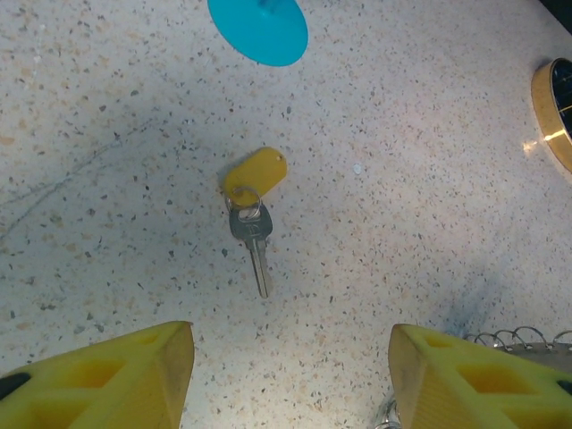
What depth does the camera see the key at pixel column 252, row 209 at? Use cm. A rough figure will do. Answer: 20 centimeters.
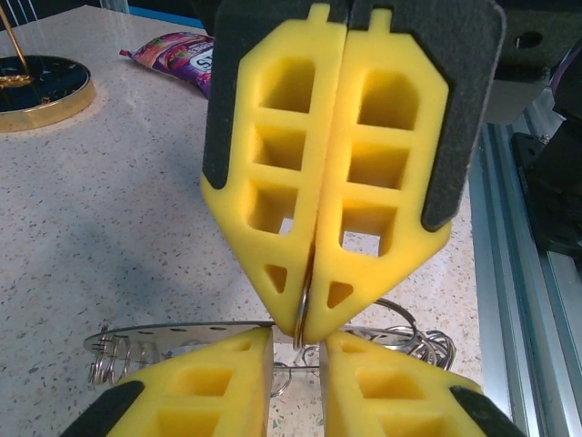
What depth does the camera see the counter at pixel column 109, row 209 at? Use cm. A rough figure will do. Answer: 29 centimeters.
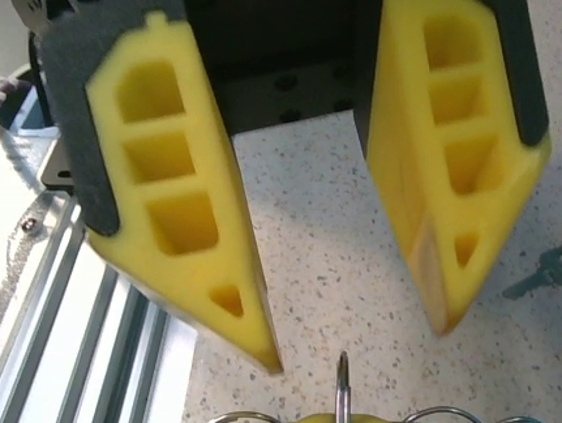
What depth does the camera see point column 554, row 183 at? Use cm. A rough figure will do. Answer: 33 centimeters.
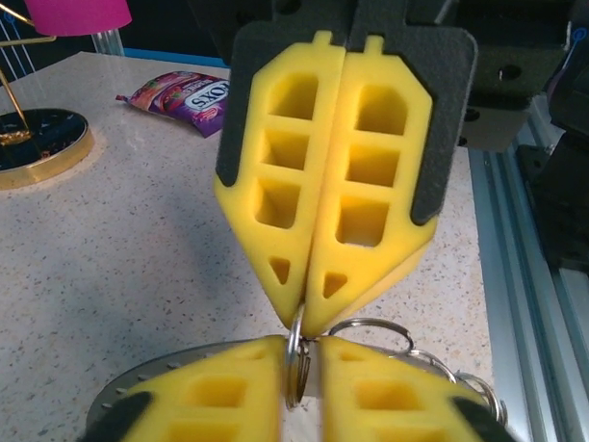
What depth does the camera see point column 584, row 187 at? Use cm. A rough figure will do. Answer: 34 centimeters.
